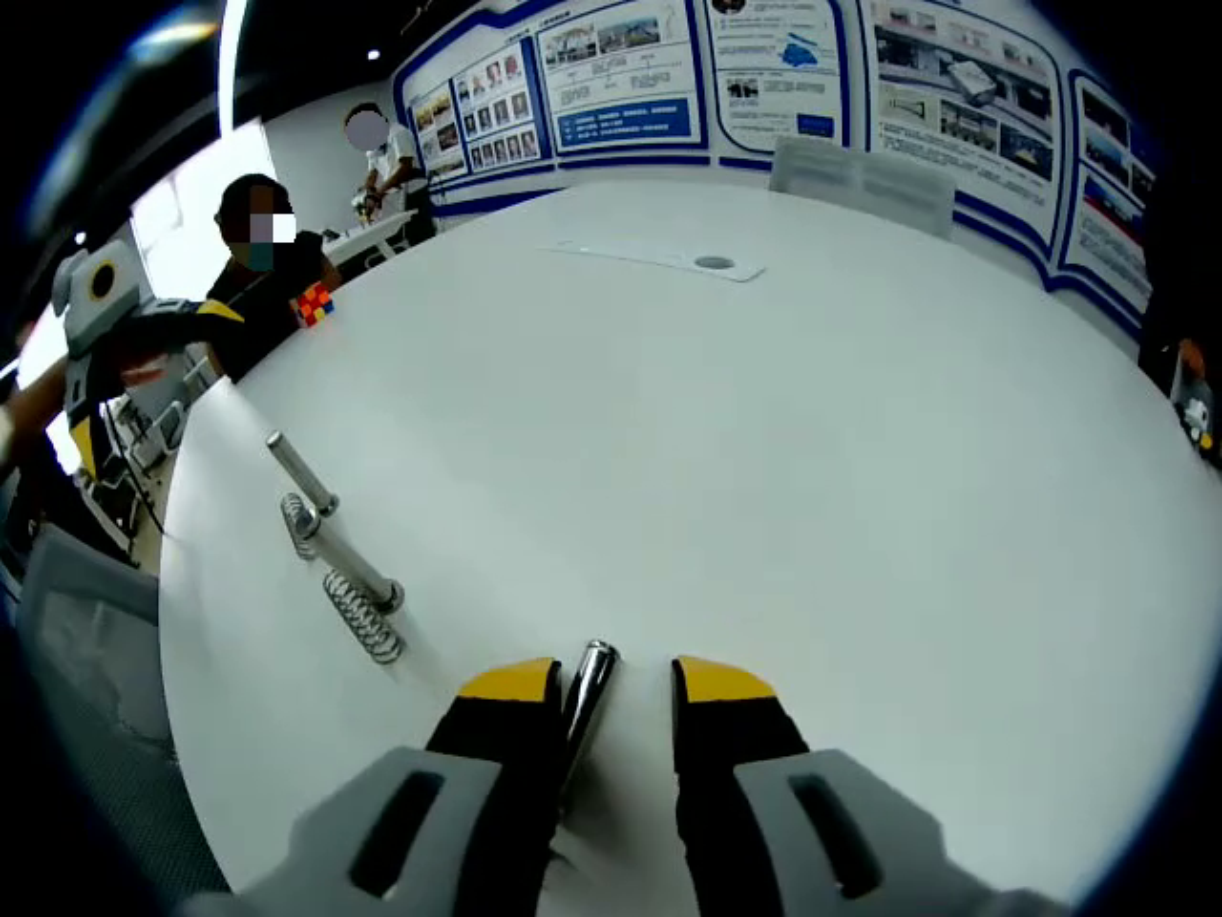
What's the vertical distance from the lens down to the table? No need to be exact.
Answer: ~5 inches.
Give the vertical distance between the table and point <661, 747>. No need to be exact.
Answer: ~0 inches.
